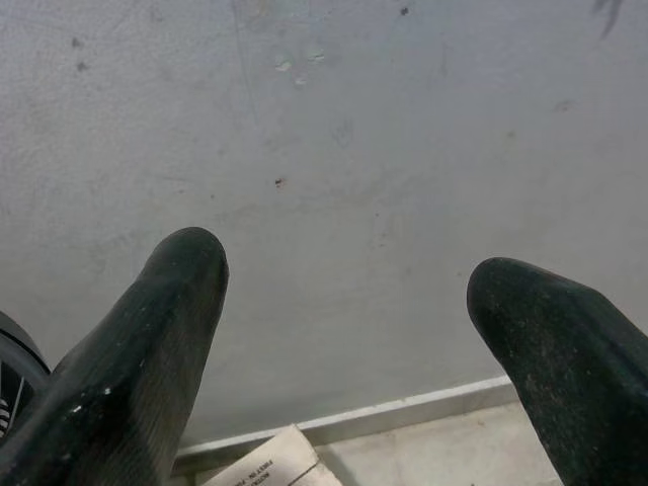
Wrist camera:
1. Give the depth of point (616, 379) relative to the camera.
6.0 centimetres
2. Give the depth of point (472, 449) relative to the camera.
86.9 centimetres
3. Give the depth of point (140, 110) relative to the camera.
48.1 centimetres
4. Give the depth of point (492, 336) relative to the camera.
9.4 centimetres
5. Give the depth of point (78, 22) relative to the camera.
42.6 centimetres
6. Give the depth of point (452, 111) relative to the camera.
53.3 centimetres
